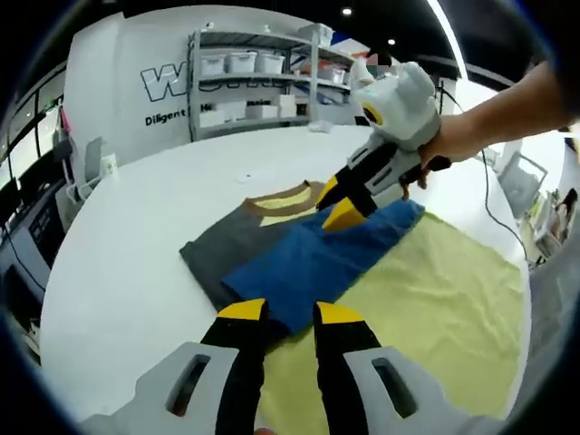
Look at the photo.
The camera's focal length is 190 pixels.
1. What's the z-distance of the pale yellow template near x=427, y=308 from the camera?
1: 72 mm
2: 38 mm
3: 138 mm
3
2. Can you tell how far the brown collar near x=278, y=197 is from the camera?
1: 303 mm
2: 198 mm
1
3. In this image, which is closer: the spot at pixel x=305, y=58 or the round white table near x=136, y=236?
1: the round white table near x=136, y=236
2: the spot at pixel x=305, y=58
1
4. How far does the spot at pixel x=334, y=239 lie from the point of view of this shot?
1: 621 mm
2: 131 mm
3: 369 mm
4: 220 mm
4
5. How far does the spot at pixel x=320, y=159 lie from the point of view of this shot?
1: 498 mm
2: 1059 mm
1
